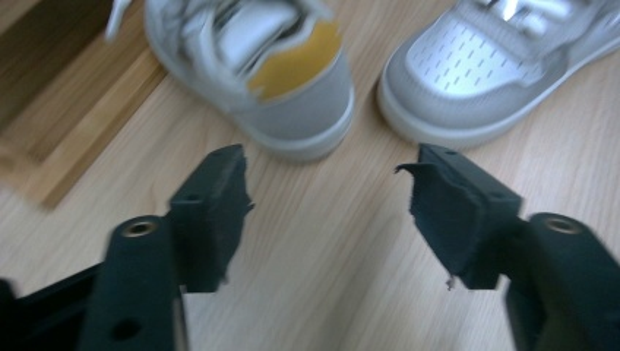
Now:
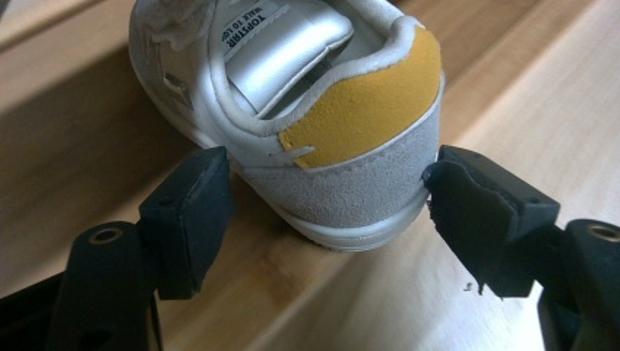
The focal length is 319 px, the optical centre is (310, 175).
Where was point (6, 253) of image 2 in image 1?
[38, 70]
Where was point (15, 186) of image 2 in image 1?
[29, 46]
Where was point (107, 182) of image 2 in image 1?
[81, 27]
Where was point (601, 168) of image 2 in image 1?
out of view
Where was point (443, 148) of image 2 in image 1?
on the gripper
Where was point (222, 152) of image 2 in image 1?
on the gripper
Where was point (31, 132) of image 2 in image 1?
[26, 23]
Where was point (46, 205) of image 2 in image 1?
[50, 47]
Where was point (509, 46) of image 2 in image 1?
out of view
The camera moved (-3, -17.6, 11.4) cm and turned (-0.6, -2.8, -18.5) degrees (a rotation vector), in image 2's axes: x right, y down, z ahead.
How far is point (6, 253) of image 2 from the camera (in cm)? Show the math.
Match in image 1: (38, 70)
Lens distortion: small
With the camera's turn undone = (38, 70) rotated by (0.6, 2.8, 18.5) degrees = (108, -6)
Shift in y = -6 - 253 = -259 px
Pixels from centre = -6 - 175 = -181 px
Depth = (focal length * move down - pixels from centre * move ahead) / shift = (319 * (-17.6) - (-181) * 11.4) / (-259) = (-5614.4 - (-2063.4)) / (-259) = -3551 / (-259) = 13.7 cm
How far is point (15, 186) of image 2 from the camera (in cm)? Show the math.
Match in image 1: (29, 46)
Lens distortion: small
With the camera's turn undone = (29, 46) rotated by (0.6, 2.8, 18.5) degrees = (107, -31)
Shift in y = -31 - 186 = -217 px
Pixels from centre = -31 - 175 = -206 px
Depth = (focal length * move down - pixels from centre * move ahead) / shift = (319 * (-17.6) - (-206) * 11.4) / (-217) = (-5614.4 - (-2348.4)) / (-217) = -3266 / (-217) = 15.1 cm
